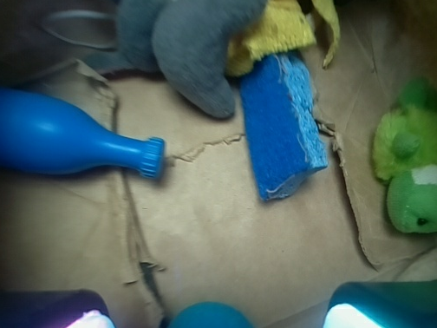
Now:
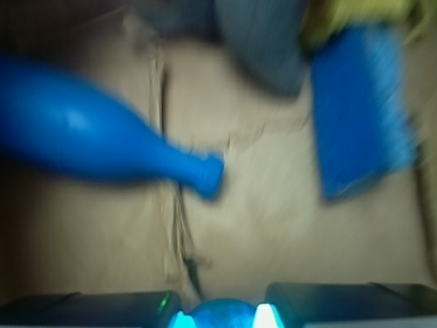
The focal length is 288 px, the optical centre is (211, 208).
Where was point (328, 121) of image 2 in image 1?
[258, 134]
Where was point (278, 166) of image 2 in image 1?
[220, 175]
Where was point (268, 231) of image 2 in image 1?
[216, 233]
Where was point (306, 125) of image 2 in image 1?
[241, 142]
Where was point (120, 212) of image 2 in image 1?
[78, 227]
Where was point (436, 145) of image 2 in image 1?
[353, 148]
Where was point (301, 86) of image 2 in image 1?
[233, 108]
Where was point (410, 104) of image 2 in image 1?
[328, 116]
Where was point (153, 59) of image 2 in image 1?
[101, 87]
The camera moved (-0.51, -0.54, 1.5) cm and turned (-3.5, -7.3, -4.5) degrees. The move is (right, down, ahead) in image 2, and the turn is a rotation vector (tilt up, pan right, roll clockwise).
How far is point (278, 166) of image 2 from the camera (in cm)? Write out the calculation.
Match in image 1: (220, 175)
Lens distortion: small
Without the rotation = (220, 175) rotated by (3.5, 7.3, 4.5) degrees = (261, 159)
Shift in x = 261 - 278 = -17 px
Pixels from centre = 261 - 211 = 50 px
Depth = (focal length * move right - pixels from centre * move ahead) / shift = (288 * (-0.51) - 50 * 1.5) / (-17) = (-146.88 - 75) / (-17) = -221.88 / (-17) = 13.1 cm
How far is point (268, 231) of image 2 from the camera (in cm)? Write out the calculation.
Match in image 1: (216, 233)
Lens distortion: small
Without the rotation = (216, 233) rotated by (3.5, 7.3, 4.5) degrees = (252, 217)
Shift in x = 252 - 268 = -16 px
Pixels from centre = 252 - 211 = 41 px
Depth = (focal length * move right - pixels from centre * move ahead) / shift = (288 * (-0.51) - 41 * 1.5) / (-16) = (-146.88 - 61.5) / (-16) = -208.38 / (-16) = 13.0 cm
